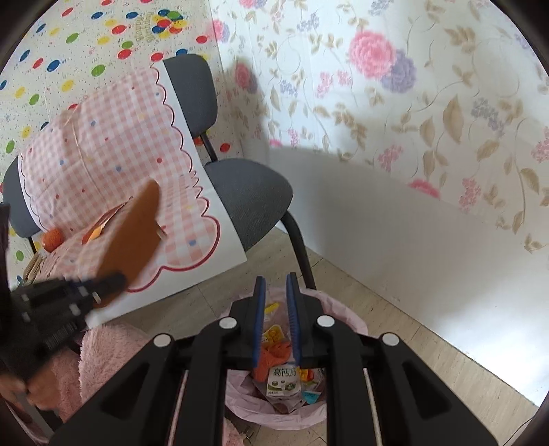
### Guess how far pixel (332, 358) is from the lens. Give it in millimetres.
That's 58mm.

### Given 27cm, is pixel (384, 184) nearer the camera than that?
no

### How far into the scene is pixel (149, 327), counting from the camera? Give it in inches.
Its depth is about 26.7in.

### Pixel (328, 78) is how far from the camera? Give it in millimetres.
379mm or so.

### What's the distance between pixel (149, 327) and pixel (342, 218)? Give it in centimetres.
The distance is about 82.5cm.

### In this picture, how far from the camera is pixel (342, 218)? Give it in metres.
About 0.606m from the camera.

